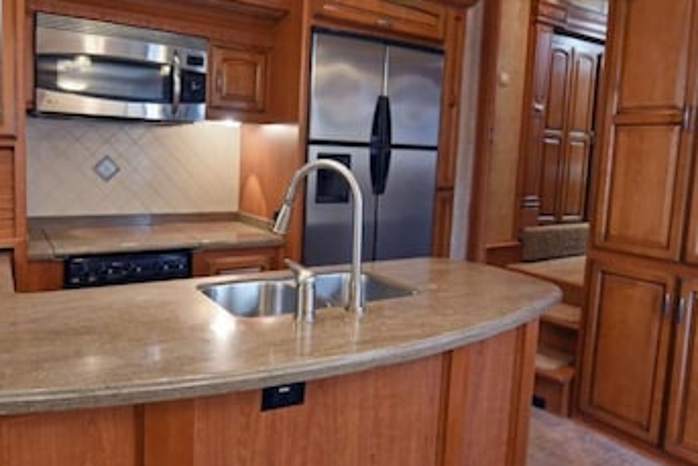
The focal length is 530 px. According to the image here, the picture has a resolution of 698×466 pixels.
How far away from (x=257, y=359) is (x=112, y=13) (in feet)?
7.31

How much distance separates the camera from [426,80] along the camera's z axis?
3.35 metres

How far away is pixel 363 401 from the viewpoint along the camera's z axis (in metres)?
1.45

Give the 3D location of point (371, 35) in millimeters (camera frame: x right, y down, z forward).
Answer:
(111, -1156, 3056)

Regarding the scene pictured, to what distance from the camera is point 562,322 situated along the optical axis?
3338 mm

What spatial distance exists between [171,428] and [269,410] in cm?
25

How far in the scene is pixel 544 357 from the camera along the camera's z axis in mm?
3377

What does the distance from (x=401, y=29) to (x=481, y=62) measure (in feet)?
3.23

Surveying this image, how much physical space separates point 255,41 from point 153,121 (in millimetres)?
765

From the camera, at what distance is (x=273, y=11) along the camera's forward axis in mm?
2919

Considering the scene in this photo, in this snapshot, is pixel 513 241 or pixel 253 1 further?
pixel 513 241

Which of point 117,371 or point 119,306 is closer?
point 117,371

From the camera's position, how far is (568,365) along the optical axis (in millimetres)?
3246

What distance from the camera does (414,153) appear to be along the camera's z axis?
3352 millimetres

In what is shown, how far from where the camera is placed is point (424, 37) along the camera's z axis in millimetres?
3315

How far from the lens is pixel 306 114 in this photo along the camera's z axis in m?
2.87

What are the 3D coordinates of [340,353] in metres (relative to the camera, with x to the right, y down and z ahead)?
(-0.03, 0.27, 1.24)

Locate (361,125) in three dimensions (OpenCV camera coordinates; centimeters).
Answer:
(5, -63, 308)

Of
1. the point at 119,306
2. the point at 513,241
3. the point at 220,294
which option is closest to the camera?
the point at 119,306

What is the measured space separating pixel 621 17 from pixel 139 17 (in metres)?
2.46

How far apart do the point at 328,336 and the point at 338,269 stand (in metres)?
0.63

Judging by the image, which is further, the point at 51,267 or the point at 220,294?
the point at 51,267

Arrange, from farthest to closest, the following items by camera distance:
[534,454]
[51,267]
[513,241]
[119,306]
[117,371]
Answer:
1. [513,241]
2. [534,454]
3. [51,267]
4. [119,306]
5. [117,371]
